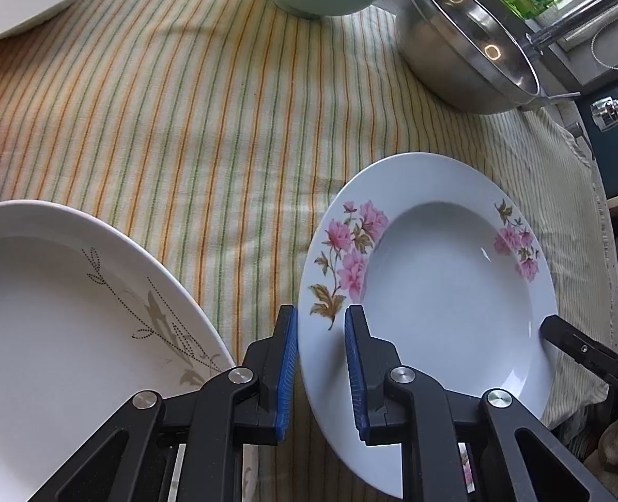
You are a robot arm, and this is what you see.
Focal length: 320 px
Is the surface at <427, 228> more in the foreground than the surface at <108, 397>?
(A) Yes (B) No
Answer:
(B) No
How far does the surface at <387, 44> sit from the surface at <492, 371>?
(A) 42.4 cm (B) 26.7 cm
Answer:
(B) 26.7 cm
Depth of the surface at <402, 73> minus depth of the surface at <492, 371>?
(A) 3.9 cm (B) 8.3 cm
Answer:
(A) 3.9 cm
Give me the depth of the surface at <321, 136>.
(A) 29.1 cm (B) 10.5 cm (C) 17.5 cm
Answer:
(C) 17.5 cm
